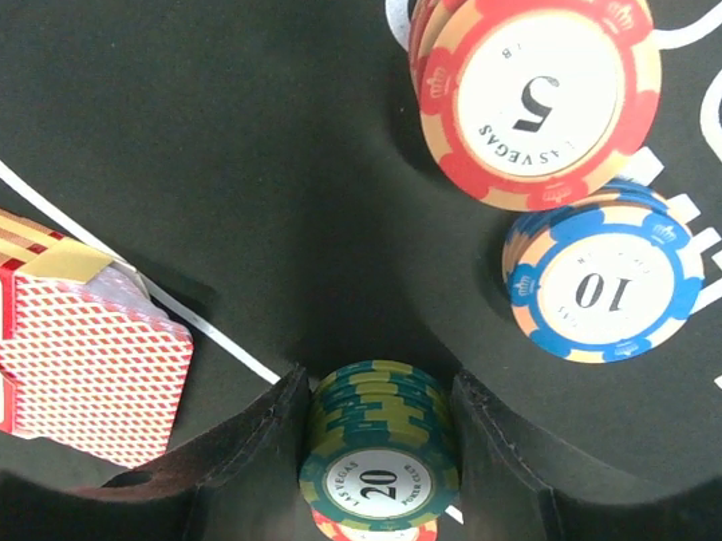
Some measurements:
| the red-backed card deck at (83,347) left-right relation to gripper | Left. |
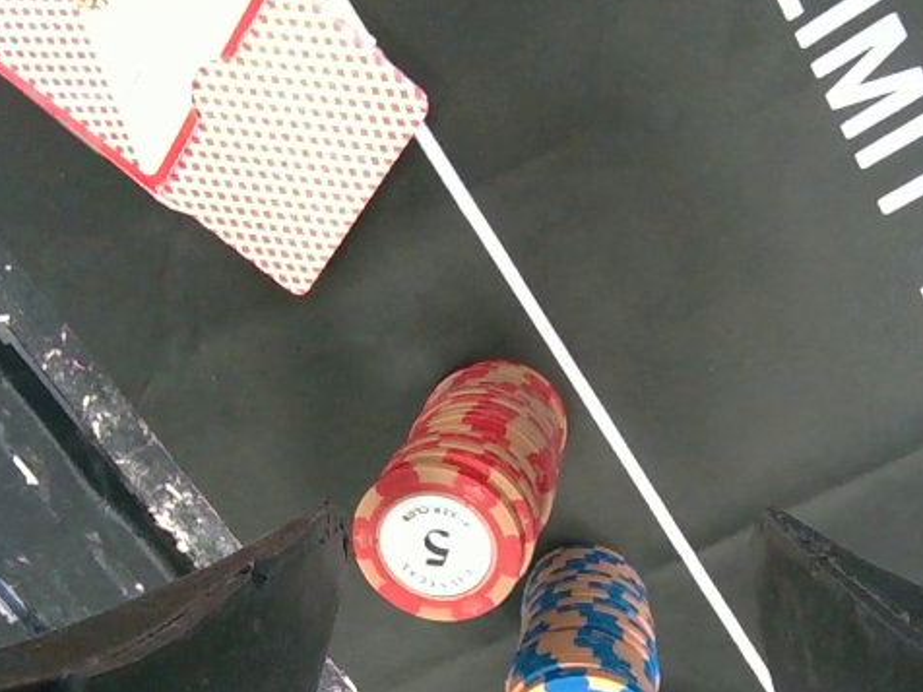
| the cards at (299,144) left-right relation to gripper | Left. |
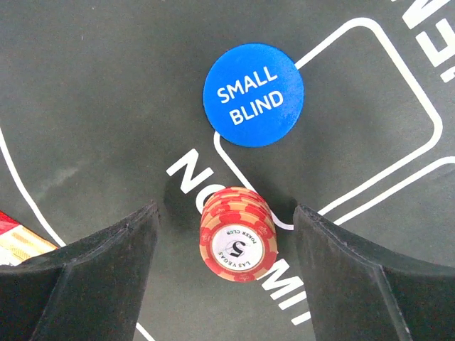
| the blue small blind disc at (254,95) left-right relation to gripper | Right. |
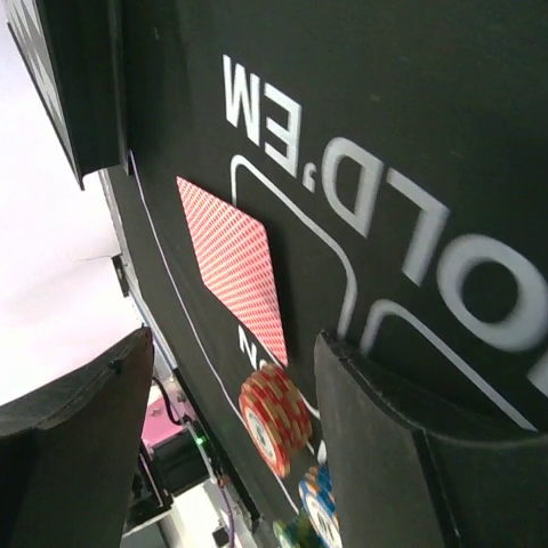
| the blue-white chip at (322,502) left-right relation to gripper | Right. |
